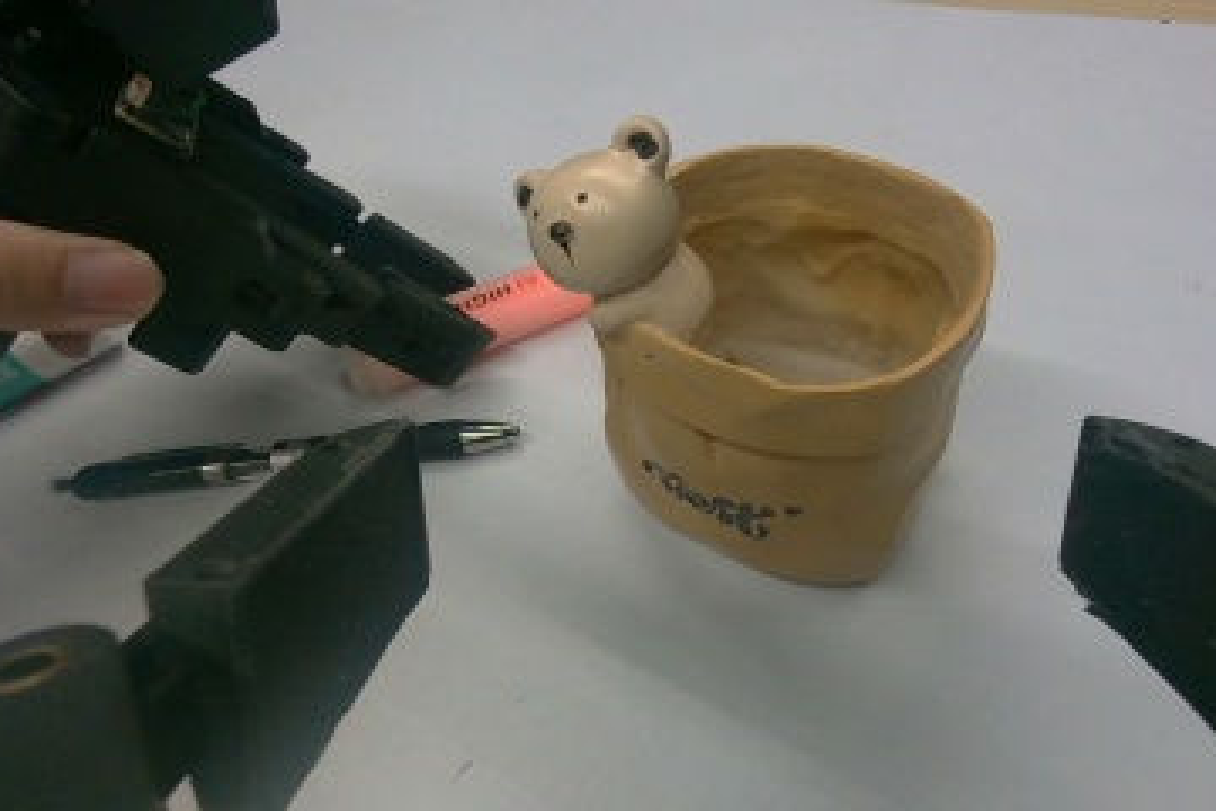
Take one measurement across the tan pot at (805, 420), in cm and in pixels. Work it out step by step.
Physical span ≈ 9.0 cm
Edge pixels: (706, 540), (876, 160)
Span in the image = √((876 - 706)² + (540 - 160)²) = 416 px
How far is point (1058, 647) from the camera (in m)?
0.158
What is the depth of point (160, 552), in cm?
21.2
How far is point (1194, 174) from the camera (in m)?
0.246
